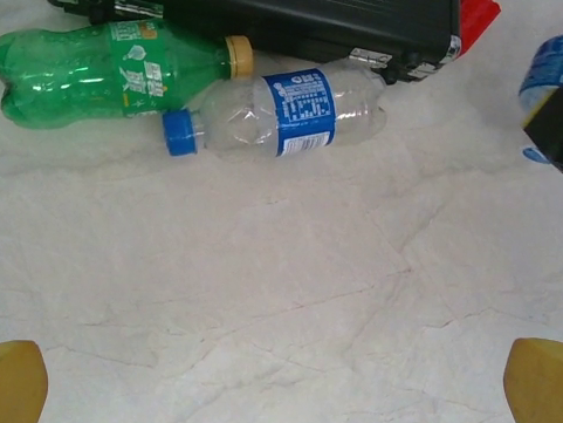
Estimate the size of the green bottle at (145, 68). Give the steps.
Physical size ~ 14.6 cm
Edge pixels: (2, 82), (240, 59)
Size in pixels = sqrt((240 - 2)**2 + (82 - 59)**2) = 239 px
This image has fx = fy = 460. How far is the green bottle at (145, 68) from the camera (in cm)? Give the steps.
Depth = focal length * physical size / size in pixels = 460 * 14.6 / 239 = 28.1 cm
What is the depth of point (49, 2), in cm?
31.0
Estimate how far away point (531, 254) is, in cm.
40.6
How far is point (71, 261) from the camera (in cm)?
30.5
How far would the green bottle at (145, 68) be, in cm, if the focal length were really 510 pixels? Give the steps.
Depth = focal length * physical size / size in pixels = 510 * 14.6 / 239 = 31.2 cm
